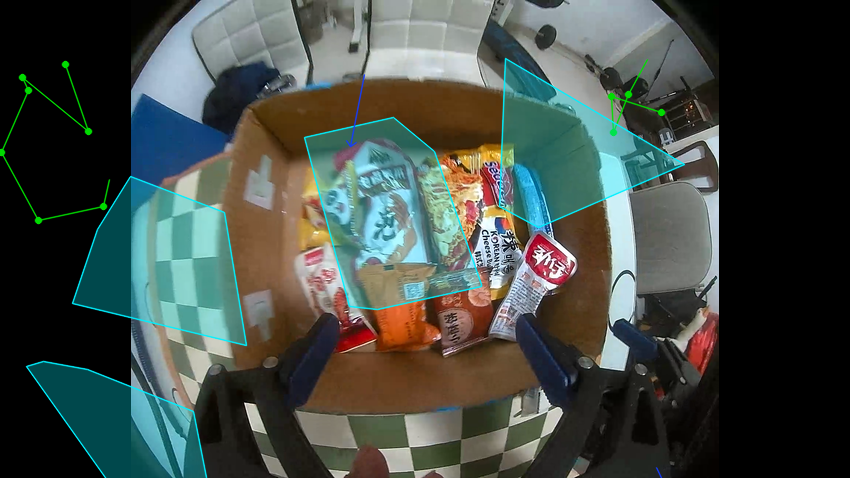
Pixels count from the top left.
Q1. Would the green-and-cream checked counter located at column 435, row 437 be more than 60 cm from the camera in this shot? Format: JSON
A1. {"answer": false}

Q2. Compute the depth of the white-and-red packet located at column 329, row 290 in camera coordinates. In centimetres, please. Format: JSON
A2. {"answer_cm": 21.1}

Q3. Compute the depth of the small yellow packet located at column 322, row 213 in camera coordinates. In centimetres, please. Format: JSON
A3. {"answer_cm": 18.9}

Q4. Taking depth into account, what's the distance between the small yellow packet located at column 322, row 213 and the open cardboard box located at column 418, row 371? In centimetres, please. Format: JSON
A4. {"answer_cm": 17.0}

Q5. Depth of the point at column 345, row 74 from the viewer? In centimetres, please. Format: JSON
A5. {"answer_cm": 84.2}

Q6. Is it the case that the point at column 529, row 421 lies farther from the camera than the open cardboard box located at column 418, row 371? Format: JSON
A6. {"answer": true}

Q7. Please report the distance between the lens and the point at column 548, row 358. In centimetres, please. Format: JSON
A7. {"answer_cm": 7.5}

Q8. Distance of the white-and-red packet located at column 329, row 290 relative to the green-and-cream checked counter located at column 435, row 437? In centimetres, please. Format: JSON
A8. {"answer_cm": 26.3}

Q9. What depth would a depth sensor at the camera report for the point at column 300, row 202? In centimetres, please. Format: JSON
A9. {"answer_cm": 22.7}

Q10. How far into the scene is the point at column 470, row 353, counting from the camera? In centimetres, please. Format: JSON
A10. {"answer_cm": 22.4}

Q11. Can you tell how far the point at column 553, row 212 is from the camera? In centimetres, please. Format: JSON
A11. {"answer_cm": 24.2}

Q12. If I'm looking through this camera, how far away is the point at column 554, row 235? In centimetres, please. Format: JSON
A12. {"answer_cm": 24.1}

